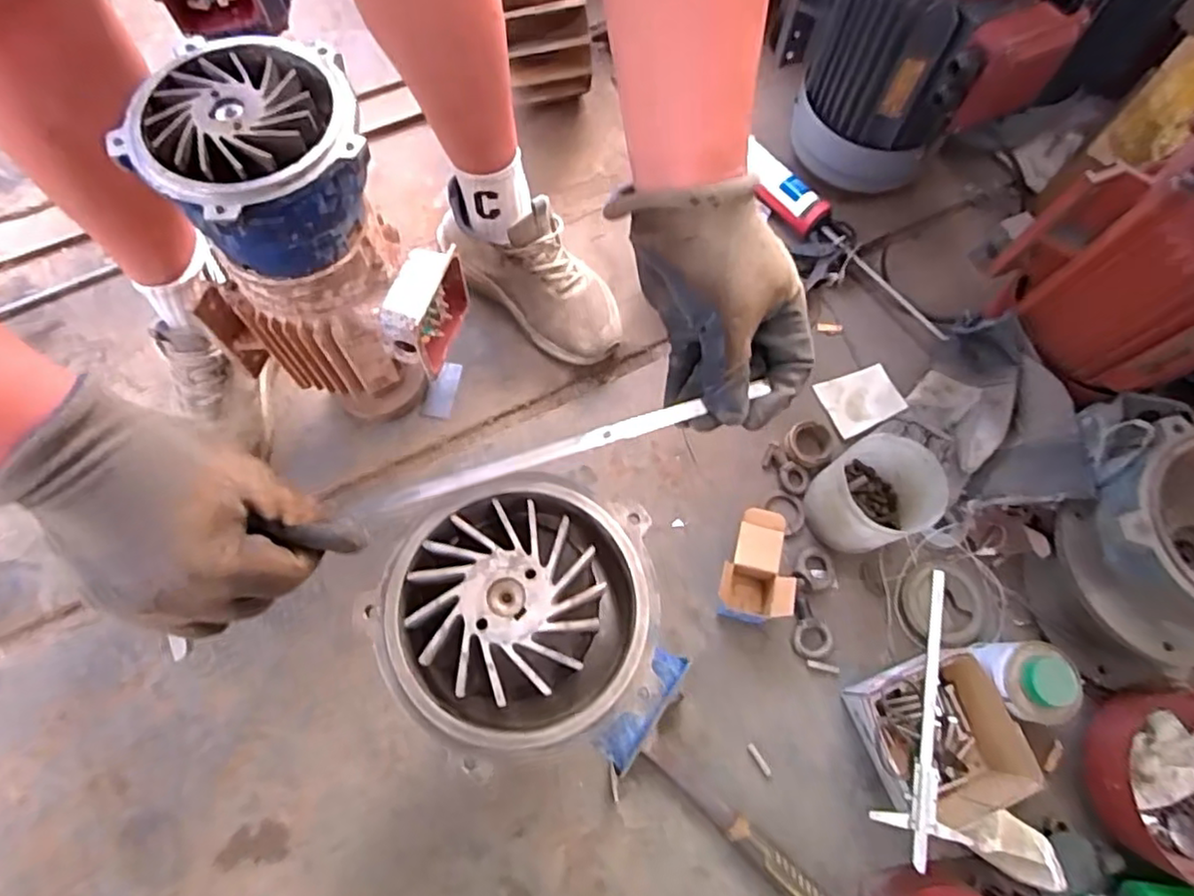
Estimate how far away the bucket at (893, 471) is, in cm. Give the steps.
Edges: (804, 495), (949, 494)
Physical size ≈ 17.3 cm
Size in pixels = √((949 − 804)² + (495 − 494)²) = 145 px
Focal length ≈ 670 px
Distance = focal length × physical size ÷ size in pixels = 670 × 17.3 ÷ 145 = 79.9 cm
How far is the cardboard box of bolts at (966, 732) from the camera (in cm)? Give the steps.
Edges: (901, 663), (978, 821)
Physical size ≈ 19.4 cm
Size in pixels = √((978 − 901)² + (821 − 663)²) = 176 px
Distance = focal length × physical size ÷ size in pixels = 670 × 19.4 ÷ 176 = 73.9 cm
